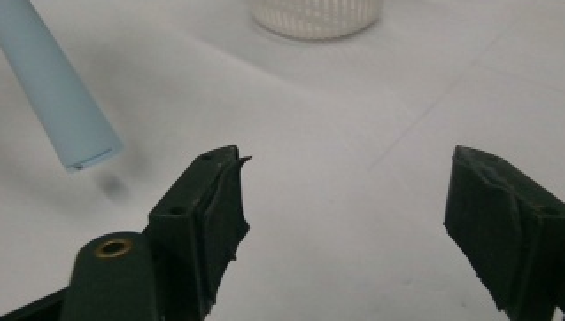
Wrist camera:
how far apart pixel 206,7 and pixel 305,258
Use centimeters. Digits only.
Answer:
30.3
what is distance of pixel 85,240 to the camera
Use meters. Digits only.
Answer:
0.206
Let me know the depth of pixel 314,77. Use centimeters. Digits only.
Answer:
28.2
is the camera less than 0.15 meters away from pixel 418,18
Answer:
no
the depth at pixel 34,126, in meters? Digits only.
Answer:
0.283
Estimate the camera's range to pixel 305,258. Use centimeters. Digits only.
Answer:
18.0
